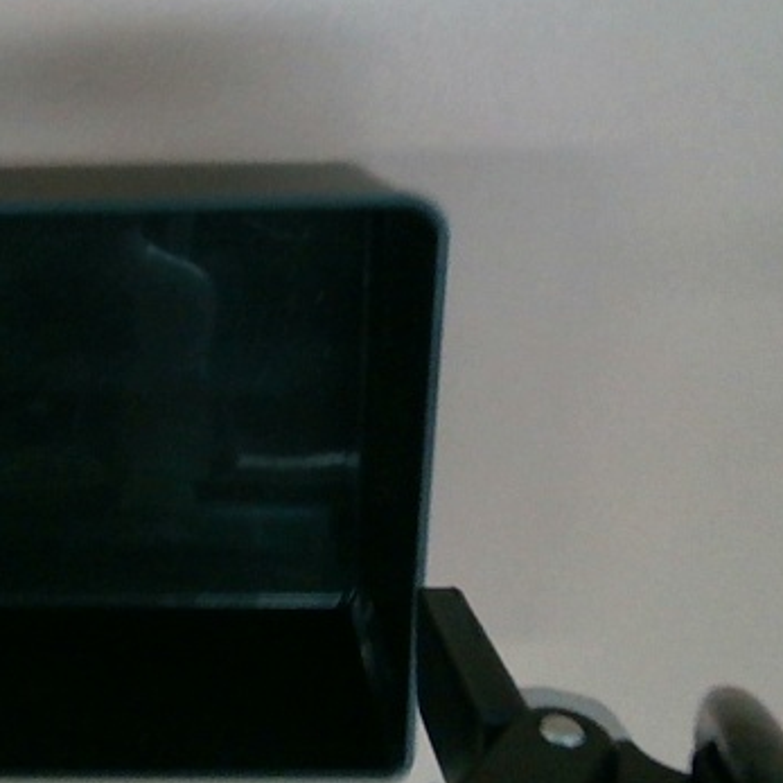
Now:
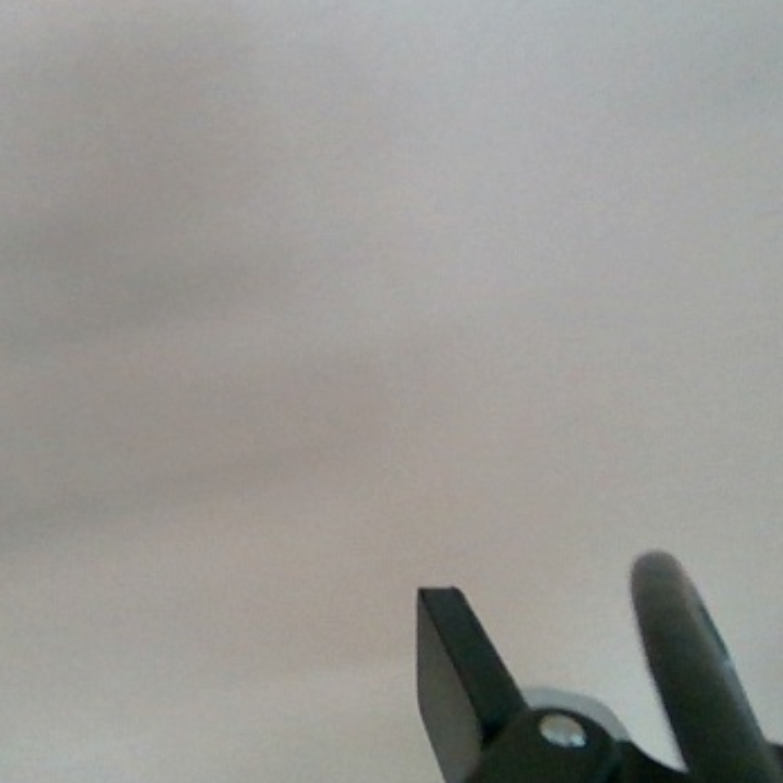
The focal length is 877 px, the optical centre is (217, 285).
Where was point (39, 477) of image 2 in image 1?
out of view
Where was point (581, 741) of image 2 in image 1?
on the gripper
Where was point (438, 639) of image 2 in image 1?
on the gripper
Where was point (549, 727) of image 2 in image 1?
on the gripper
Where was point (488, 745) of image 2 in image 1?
on the gripper
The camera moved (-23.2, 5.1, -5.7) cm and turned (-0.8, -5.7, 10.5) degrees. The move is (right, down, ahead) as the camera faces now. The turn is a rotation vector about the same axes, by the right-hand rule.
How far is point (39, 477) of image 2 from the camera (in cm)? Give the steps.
Same point in image 1: out of view, so can't triangulate
Estimated depth ≈ 53.7 cm
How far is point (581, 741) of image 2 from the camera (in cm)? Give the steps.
Same point in image 1: it moves with the camera, so can't triangulate
Estimated depth ≈ 10.0 cm
